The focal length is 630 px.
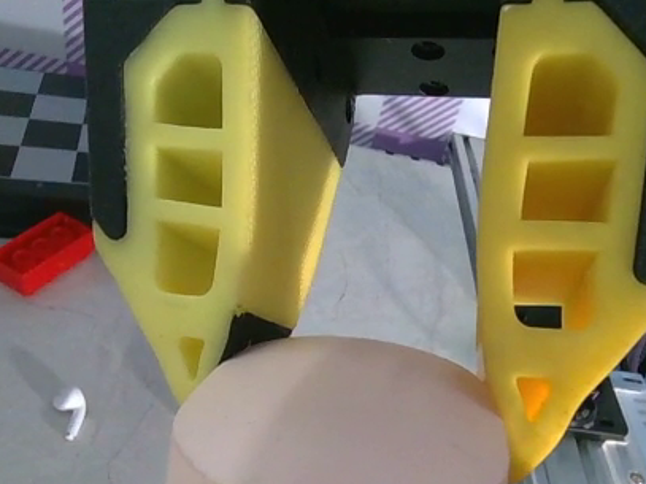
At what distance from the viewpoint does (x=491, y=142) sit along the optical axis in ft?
0.261

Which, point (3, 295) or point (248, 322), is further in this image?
point (3, 295)

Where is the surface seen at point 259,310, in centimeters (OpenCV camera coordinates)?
(-1.0, 1.1, 9.7)

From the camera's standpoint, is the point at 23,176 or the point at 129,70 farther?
the point at 23,176

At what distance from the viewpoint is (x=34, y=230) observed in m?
0.438

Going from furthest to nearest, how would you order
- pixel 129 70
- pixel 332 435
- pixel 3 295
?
pixel 3 295 → pixel 129 70 → pixel 332 435

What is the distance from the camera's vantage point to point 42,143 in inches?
19.29

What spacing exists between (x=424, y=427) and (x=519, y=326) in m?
0.019

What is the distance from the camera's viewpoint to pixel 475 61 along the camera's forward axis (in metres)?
0.125

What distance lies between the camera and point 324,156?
12.1 cm

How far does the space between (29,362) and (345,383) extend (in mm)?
358

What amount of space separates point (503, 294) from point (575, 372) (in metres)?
0.014

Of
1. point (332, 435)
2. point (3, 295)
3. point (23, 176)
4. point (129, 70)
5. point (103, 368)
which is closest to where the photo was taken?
point (332, 435)

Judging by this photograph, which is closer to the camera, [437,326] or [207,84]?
[207,84]

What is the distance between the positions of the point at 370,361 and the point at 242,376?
0.061 ft

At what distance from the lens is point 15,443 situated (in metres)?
0.342

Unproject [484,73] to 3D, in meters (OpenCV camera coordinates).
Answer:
(0.033, -0.034, 0.130)

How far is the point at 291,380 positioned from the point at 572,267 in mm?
40

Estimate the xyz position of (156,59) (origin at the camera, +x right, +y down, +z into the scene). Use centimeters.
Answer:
(-2.3, -2.5, 9.1)

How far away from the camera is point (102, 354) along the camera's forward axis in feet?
1.313

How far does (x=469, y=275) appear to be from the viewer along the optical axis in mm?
541

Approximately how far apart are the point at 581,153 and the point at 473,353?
1.353 ft

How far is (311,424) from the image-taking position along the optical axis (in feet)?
0.239
